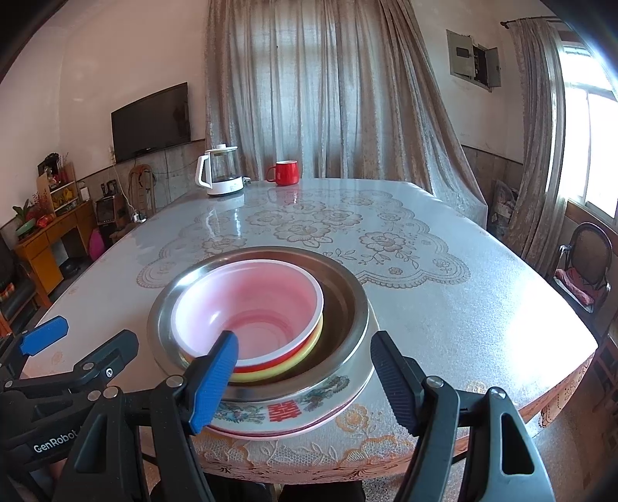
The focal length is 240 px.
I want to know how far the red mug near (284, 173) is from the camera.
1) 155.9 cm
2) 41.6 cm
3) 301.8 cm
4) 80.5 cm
4
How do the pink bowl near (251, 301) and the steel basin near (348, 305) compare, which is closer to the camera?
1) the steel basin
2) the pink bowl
1
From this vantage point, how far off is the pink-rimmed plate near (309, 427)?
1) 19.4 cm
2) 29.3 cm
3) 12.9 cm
3
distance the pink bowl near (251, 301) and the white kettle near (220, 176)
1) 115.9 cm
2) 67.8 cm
2
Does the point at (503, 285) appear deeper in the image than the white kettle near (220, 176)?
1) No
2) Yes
1
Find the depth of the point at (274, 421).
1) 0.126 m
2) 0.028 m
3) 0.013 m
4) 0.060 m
1
